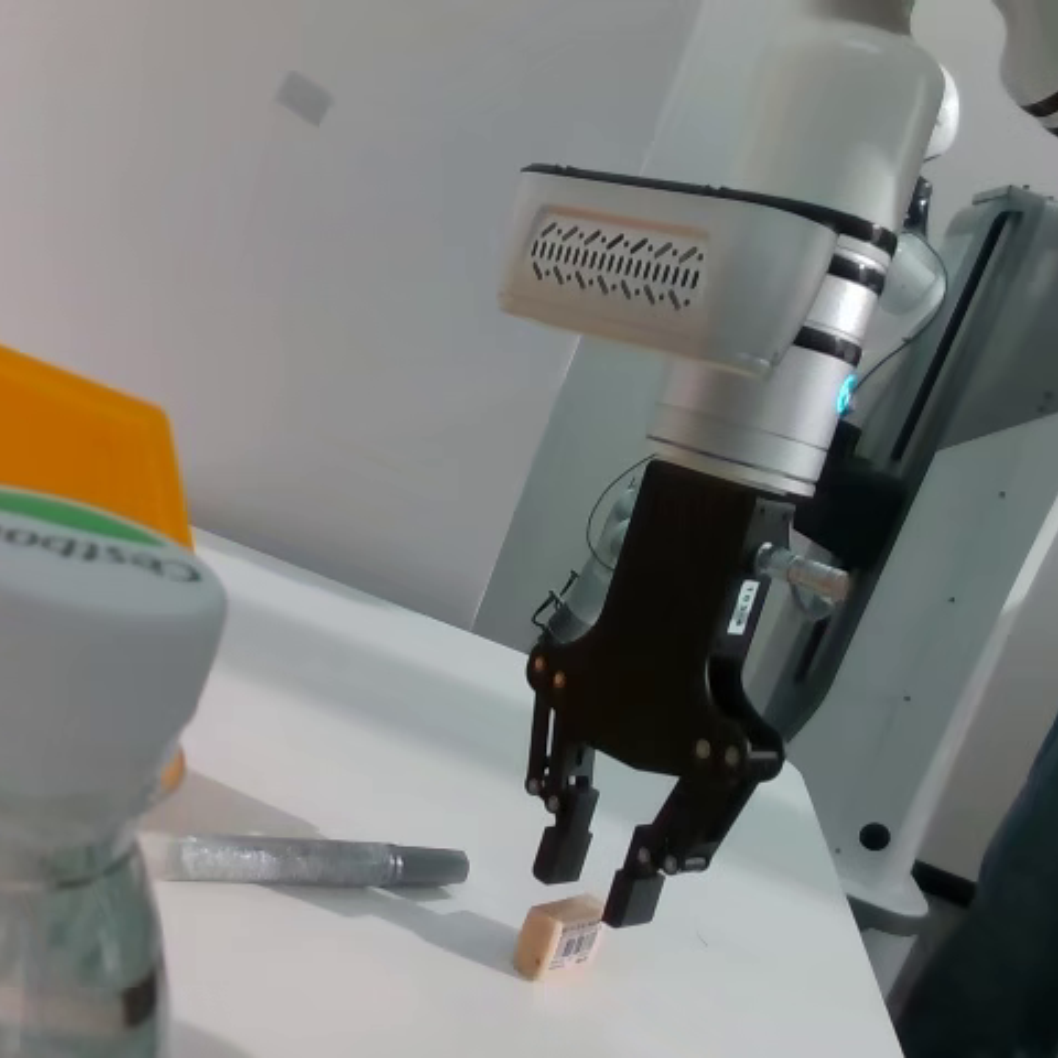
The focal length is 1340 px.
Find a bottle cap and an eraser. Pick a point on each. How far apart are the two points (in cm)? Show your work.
Bottle cap: pixel (25, 609), depth ≈ 10.7 cm
Eraser: pixel (560, 935), depth ≈ 43.5 cm
Offset across the image ≈ 14.5 cm
Depth offset = 43.5 - 10.7 = 32.8 cm
Distance = √(offset across the image² + depth offset²) = √(14.5² + 32.8²) = 35.9 cm
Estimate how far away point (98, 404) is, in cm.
49.2
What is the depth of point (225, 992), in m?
0.372
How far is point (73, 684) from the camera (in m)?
0.109
